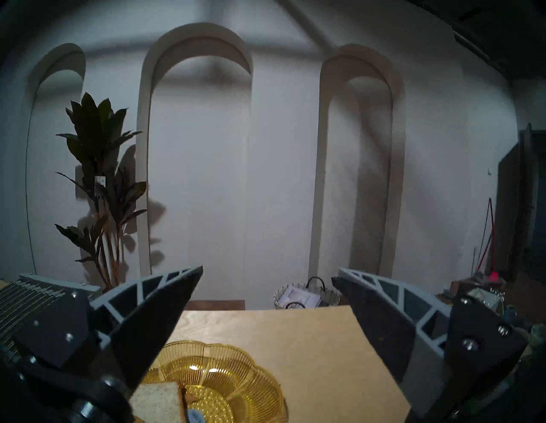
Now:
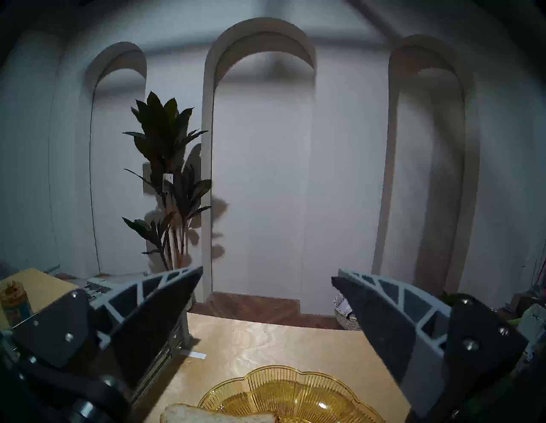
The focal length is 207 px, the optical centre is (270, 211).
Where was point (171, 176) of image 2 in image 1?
[103, 178]
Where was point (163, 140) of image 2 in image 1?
[94, 141]
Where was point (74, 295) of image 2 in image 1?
on the gripper
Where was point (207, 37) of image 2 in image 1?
[146, 40]
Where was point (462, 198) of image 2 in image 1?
[389, 196]
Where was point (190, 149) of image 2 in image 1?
[124, 150]
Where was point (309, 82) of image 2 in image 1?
[246, 87]
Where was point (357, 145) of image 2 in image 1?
[290, 149]
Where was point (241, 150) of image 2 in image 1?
[178, 152]
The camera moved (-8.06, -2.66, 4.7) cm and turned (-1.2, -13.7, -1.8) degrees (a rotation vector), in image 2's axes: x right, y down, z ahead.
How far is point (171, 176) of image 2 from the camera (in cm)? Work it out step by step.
Match in image 1: (103, 178)
Lens distortion: too large to triangulate
Estimated depth ~ 136.5 cm
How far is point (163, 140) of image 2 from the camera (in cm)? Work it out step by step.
Match in image 1: (94, 141)
Lens distortion: too large to triangulate
Estimated depth ~ 124.6 cm
